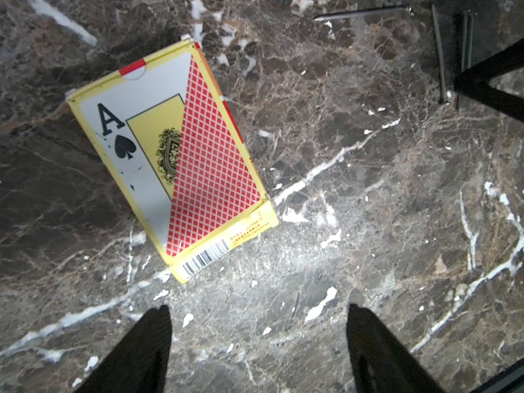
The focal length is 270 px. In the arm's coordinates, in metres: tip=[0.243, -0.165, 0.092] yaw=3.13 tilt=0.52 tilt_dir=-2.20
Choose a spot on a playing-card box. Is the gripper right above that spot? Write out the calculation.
Playing-card box: pixel (152, 114)
Spot straight below the gripper: (226, 256)
Error right in the image ≈ -0.037 m
Error up in the image ≈ 0.073 m
Image right, in the arm's axes = (cos(yaw), sin(yaw)) = (cos(3.13), sin(3.13)) = (-1.000, 0.012)
Image up, in the arm's axes = (-sin(yaw), cos(yaw)) = (-0.012, -1.000)
Move = error right × image right + error up × image up = -0.037 × (-1.000, 0.012) + 0.073 × (-0.012, -1.000) = (0.036, -0.073) m
New position = tip + move = (0.243, -0.165) + (0.036, -0.073) = (0.279, -0.238) m
Length of the move = √(0.036² + (-0.073)²) = 0.081 m
Lined up (within 0.02 m)? 0.081 ≥ 0.02, so no
